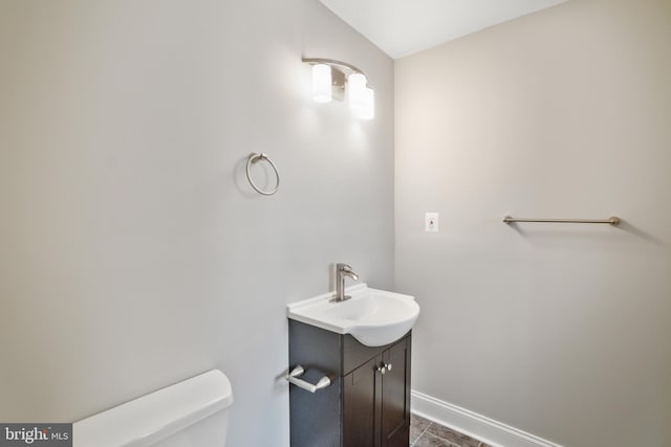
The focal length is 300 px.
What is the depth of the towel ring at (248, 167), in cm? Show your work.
Endpoints: (262, 153), (262, 195)
Physical size ≈ 17.6 cm
Apparent size = 195 - 153 = 42 px
Depth = focal length * physical size / apparent size = 300 * 17.6 / 42 = 125.7 cm
